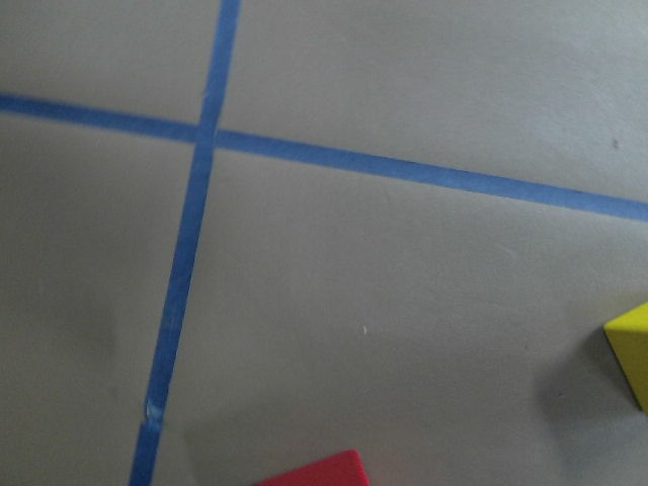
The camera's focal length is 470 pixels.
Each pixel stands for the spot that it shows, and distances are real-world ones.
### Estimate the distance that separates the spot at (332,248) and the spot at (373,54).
About 0.100 m.

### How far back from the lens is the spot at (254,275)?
About 0.222 m.

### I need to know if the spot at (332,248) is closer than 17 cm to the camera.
No.

